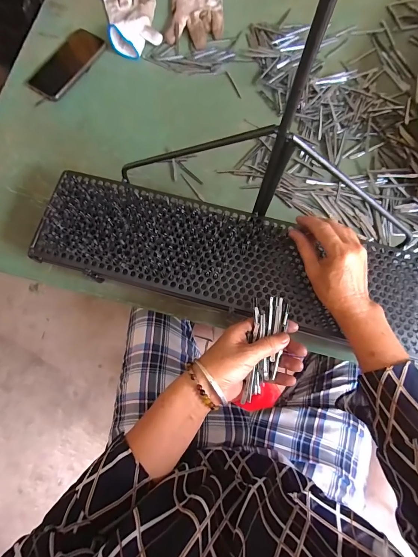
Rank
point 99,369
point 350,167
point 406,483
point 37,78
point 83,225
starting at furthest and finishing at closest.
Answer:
point 99,369 > point 37,78 > point 350,167 > point 83,225 > point 406,483

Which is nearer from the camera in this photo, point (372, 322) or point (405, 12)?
point (372, 322)

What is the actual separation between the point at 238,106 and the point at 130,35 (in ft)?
0.83

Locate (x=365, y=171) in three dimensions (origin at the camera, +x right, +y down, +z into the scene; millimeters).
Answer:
(275, -188, 506)

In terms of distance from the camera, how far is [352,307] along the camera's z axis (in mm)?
330

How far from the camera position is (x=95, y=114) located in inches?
21.22

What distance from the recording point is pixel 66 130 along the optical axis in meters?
0.53

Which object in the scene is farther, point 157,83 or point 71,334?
point 71,334

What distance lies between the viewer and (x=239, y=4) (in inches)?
23.62

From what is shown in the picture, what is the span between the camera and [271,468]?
0.39 meters

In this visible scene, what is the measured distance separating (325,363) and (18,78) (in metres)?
0.81

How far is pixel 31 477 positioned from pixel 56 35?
1.30 meters

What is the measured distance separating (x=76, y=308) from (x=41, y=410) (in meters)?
0.37

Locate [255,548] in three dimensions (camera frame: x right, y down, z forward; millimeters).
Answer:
(40, 234, 249)

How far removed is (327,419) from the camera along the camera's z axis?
1.530 ft

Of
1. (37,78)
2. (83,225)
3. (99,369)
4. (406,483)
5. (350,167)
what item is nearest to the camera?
(406,483)

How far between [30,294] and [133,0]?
3.337 feet

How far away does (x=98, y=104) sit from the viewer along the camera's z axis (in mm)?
548

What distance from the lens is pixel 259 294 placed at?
39.0 cm

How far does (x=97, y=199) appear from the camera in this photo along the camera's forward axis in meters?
0.42

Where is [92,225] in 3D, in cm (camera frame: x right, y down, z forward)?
(-16.9, -7.7, 41.6)

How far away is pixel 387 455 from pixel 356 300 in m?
0.16

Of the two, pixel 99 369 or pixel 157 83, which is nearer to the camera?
pixel 157 83
